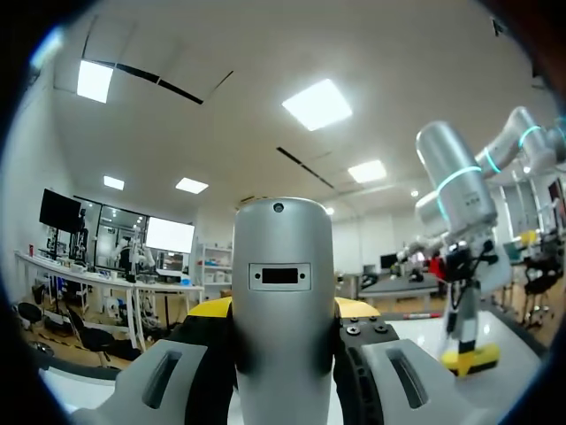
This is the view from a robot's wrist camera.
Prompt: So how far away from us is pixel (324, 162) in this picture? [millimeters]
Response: Around 3006 mm

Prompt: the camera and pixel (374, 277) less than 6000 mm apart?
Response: Yes

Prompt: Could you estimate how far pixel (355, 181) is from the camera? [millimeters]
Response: Around 3653 mm

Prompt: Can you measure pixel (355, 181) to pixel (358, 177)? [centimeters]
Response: Around 29.4 cm

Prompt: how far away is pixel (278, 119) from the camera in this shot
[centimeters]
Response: Around 206.0 cm

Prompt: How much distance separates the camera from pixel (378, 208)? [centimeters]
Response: Around 481.6 cm

